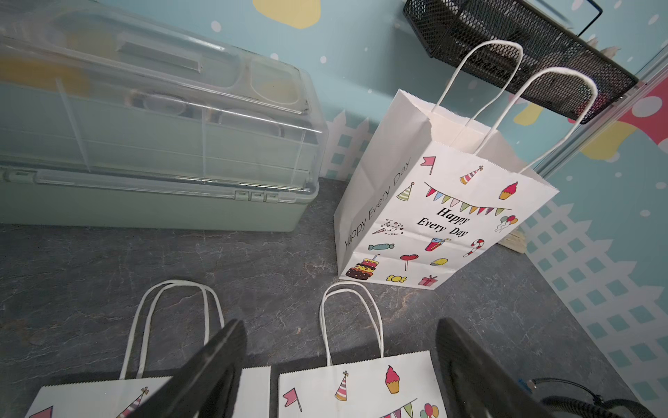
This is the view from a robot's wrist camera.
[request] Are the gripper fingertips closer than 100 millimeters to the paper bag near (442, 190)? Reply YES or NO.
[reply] NO
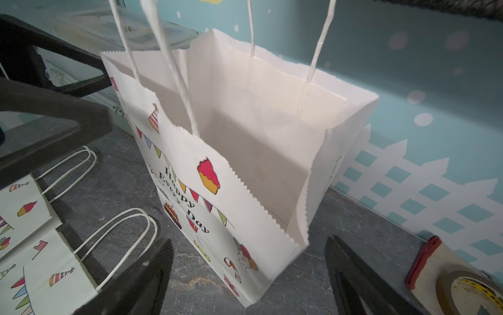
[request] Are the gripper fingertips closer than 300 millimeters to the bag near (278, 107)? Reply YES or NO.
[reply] YES
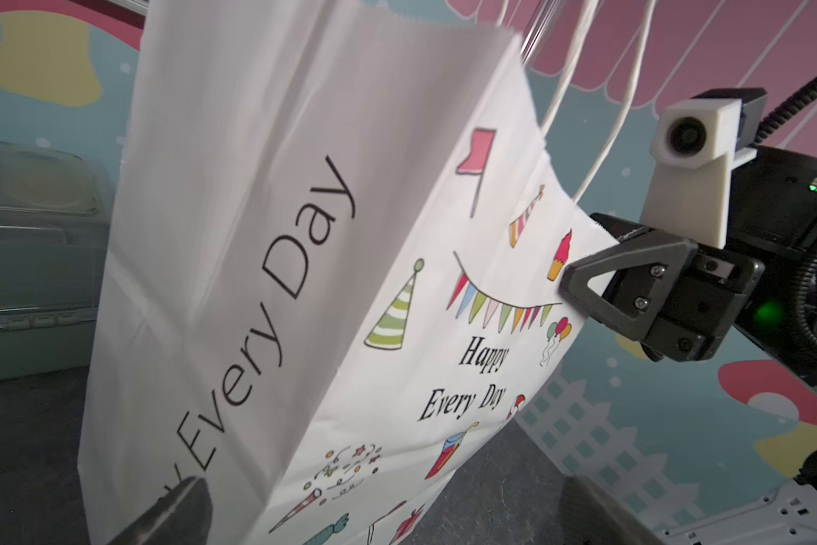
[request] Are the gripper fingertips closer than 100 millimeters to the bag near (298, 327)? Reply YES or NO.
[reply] YES
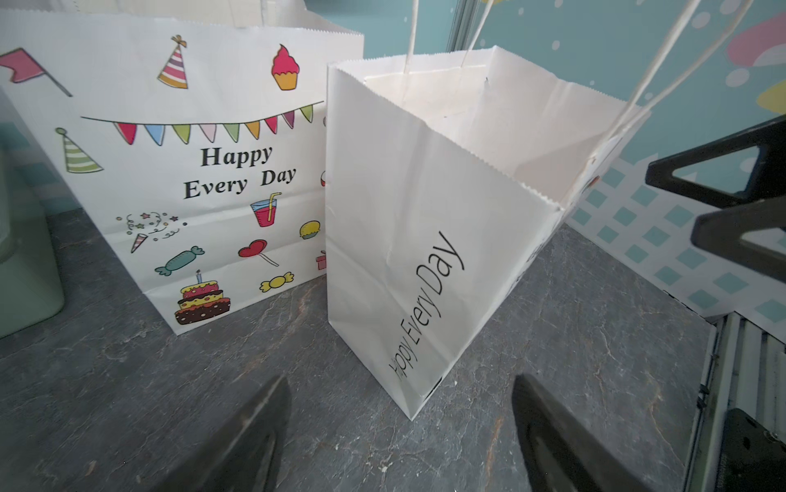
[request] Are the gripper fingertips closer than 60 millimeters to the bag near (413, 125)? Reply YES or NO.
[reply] NO
